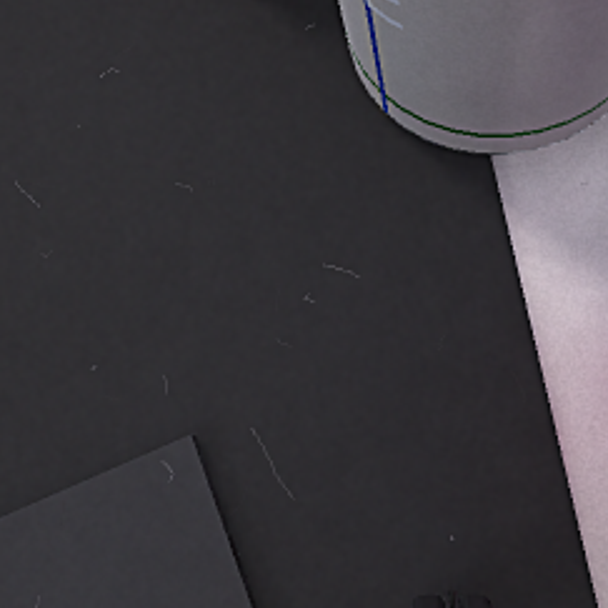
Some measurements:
Out of the spot at pixel (571, 81) and the spot at pixel (3, 399), closest to the camera is the spot at pixel (571, 81).
A string stretched from the spot at pixel (499, 359) to the spot at pixel (3, 399) would measure 11.8 cm.
The distance between the camera and the spot at pixel (131, 166) comes out to 17.6 cm.
